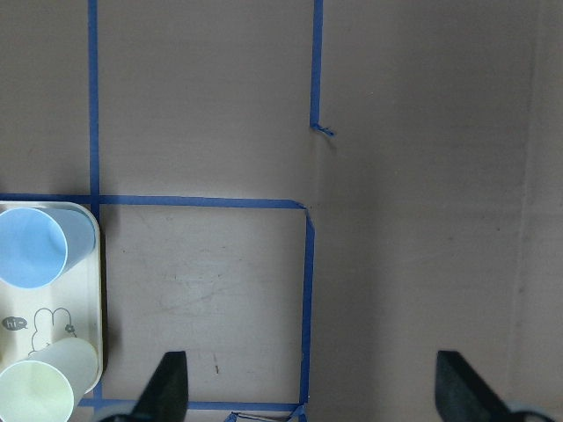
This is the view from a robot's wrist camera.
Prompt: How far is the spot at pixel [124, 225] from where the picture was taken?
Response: Roughly 0.456 m.

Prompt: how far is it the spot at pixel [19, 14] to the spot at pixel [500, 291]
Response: Best guess: 0.611 m.

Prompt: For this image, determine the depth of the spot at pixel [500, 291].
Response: 0.467 m from the camera.

